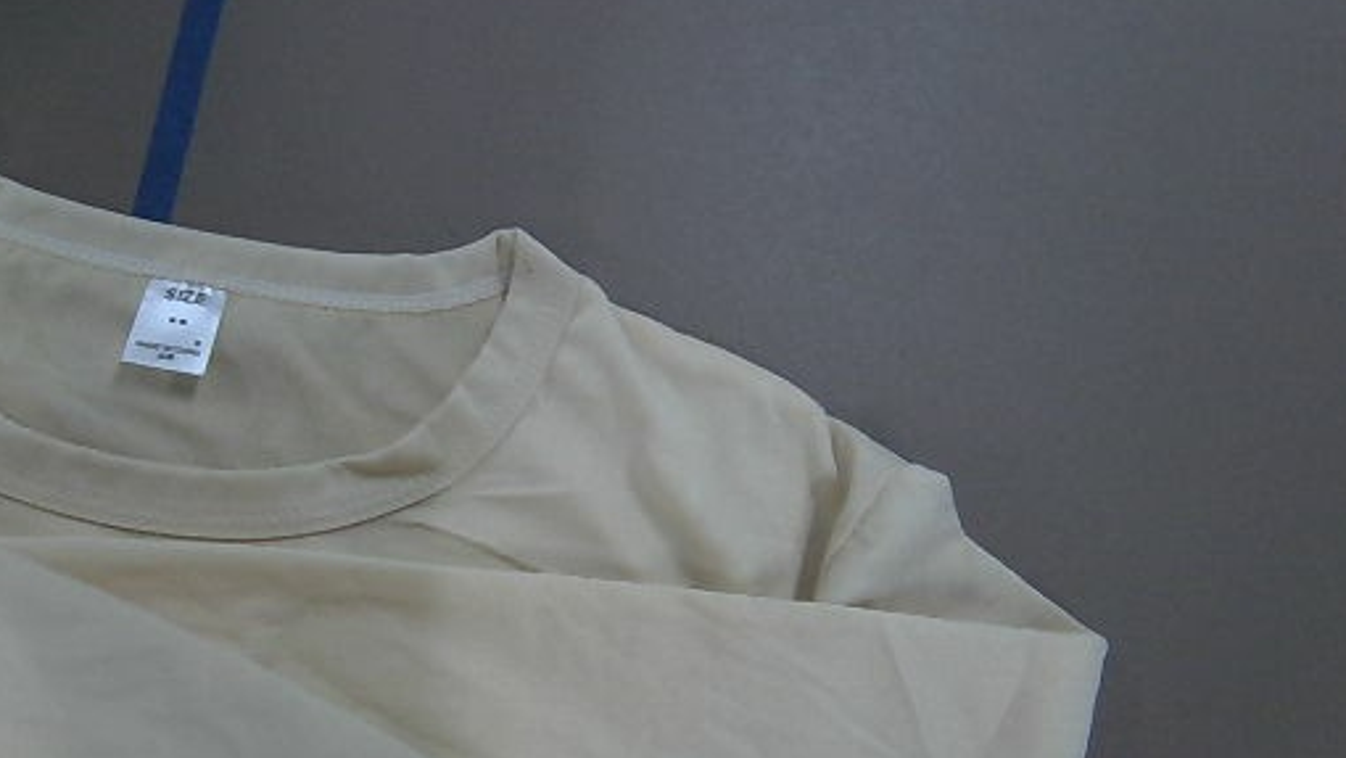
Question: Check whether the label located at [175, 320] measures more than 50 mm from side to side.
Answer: No.

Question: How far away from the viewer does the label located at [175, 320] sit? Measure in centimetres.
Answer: Around 31.7 cm.

